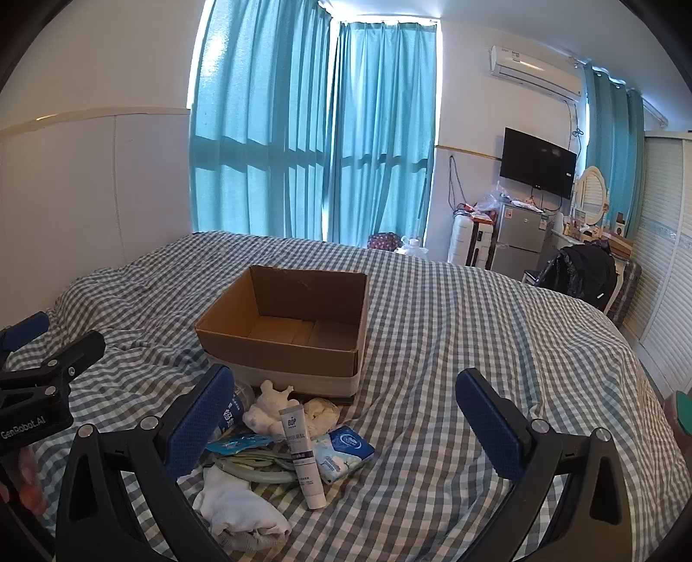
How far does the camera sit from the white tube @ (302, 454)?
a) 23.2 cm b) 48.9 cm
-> a
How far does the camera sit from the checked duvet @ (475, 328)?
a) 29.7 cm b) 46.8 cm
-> b
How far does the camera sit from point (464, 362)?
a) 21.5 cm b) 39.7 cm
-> b
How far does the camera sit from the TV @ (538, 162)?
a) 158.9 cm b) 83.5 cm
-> a
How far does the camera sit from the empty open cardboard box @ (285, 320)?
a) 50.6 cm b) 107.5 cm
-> a
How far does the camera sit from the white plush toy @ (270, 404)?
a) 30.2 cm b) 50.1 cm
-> a
